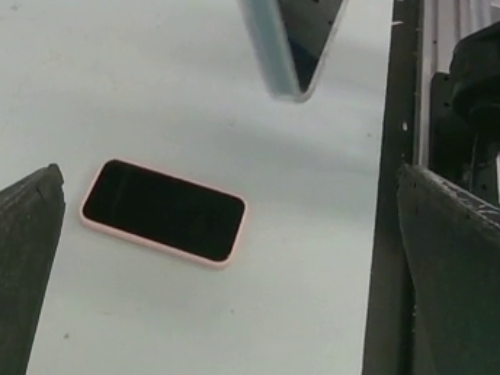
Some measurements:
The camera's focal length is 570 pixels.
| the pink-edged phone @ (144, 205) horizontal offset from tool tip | 8.3cm left |
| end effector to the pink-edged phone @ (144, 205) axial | 19.7cm |
